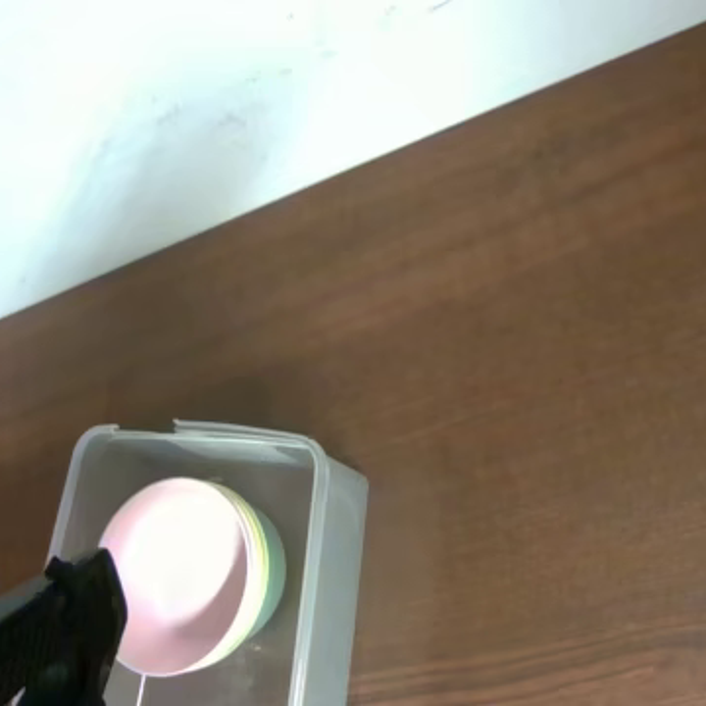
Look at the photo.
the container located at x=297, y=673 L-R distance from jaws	Left 2.9 in
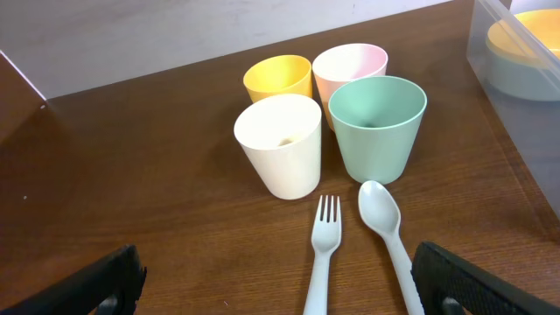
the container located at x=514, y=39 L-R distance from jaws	Right 7.9 in
